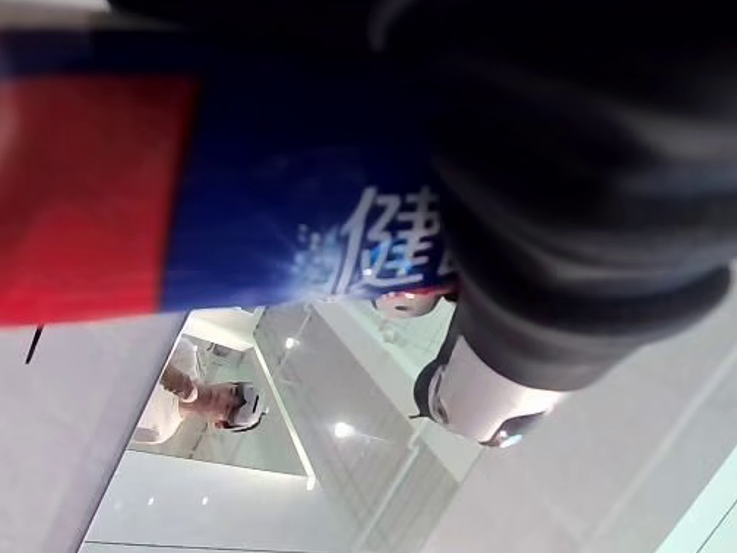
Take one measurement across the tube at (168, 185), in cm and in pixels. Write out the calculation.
Actual size ≈ 4.7 cm
Endpoints: (157, 33), (178, 310)
Apparent size = sqrt((178 - 157)^2 + (310 - 33)^2) = 278 px
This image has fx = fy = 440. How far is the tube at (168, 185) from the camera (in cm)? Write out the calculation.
Distance from the camera = focal length * actual size / apparent size = 440 * 4.7 / 278 = 7.4 cm
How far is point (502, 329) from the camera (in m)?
0.082
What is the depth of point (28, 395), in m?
0.487
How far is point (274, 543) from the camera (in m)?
0.875
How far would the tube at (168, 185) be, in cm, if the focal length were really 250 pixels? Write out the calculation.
Distance from the camera = focal length * actual size / apparent size = 250 * 4.7 / 278 = 4.2 cm
